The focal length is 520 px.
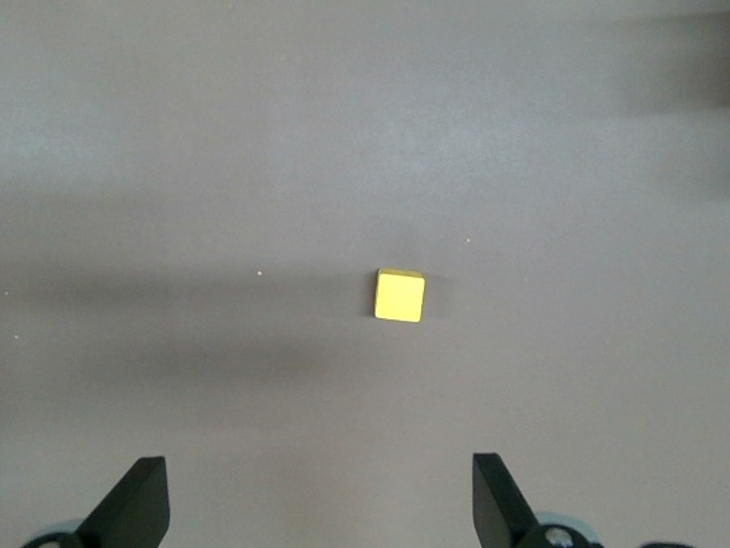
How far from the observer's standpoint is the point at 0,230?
60.8 centimetres

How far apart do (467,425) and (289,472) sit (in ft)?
0.76

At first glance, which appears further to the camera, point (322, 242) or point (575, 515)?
point (575, 515)

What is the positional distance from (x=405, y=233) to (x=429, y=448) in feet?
0.89

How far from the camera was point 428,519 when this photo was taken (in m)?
0.66

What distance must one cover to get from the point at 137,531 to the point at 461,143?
0.53 m

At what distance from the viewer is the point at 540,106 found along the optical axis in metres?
0.58

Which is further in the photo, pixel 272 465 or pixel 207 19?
pixel 272 465

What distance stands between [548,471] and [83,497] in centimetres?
60.1

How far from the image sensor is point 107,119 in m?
0.59

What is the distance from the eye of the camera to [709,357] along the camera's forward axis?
620 mm

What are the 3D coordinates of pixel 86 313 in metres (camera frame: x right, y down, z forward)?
(-0.342, 0.048, 0.624)

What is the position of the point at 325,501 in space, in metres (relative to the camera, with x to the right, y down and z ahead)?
(-0.051, 0.292, 0.659)

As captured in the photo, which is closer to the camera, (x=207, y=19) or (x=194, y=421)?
(x=207, y=19)

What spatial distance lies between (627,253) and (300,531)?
53.3cm

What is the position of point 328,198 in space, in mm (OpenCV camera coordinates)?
(-43, -87, 599)

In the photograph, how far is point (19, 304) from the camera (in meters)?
0.62

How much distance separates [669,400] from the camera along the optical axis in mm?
630

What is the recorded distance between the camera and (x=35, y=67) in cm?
57.8

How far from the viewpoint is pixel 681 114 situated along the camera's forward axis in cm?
57.7

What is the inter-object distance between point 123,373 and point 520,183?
53.1 cm
